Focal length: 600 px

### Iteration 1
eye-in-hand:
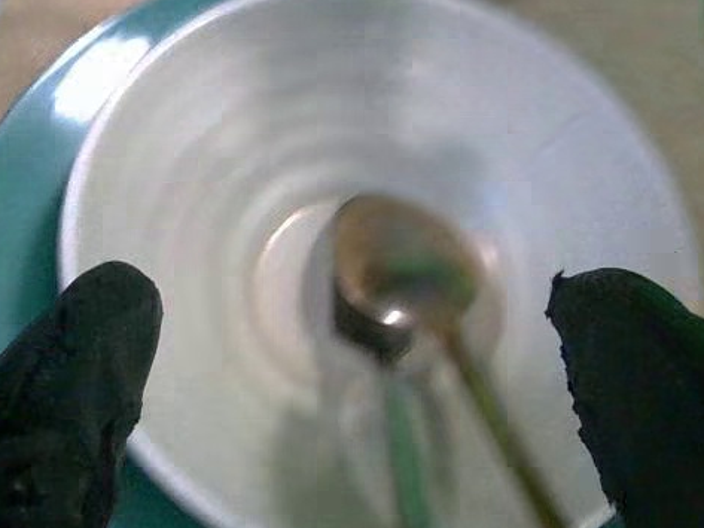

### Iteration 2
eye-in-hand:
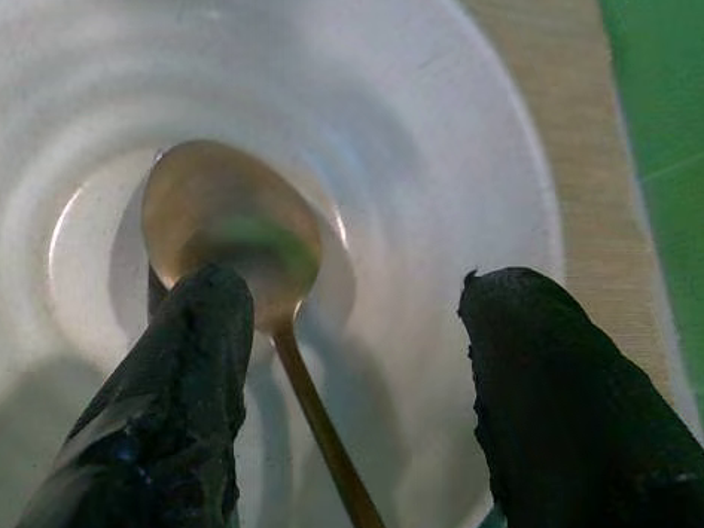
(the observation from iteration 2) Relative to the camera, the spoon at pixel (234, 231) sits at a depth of 0.147 m.
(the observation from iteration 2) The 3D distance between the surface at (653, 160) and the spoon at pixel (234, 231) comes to 0.163 m.
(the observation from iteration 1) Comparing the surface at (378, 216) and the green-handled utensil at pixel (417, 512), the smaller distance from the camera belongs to the green-handled utensil at pixel (417, 512).
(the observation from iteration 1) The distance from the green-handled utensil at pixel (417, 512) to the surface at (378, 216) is 0.088 m.
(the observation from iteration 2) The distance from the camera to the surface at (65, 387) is 0.128 m.
